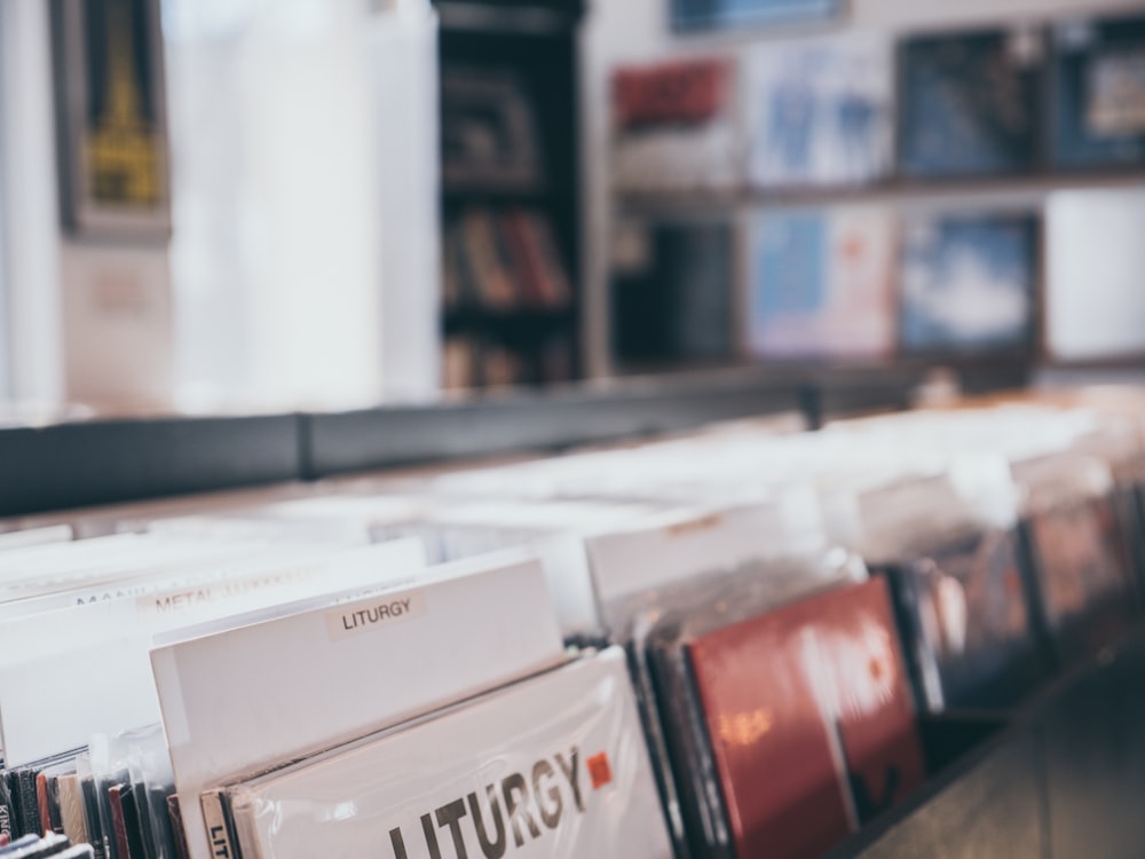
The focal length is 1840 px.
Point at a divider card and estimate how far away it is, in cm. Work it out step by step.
Location: (694, 550)
Edges: (593, 577), (818, 515)
Span in pixels = √((818 − 593)² + (577 − 515)²) = 233 px
Real span ≈ 27.1 cm
Distance from the camera = focal length × real span ÷ span in pixels = 1840 × 27.1 ÷ 233 = 214.0 cm
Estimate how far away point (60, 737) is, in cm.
188.3
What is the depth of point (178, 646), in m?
1.869
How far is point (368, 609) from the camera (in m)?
1.944
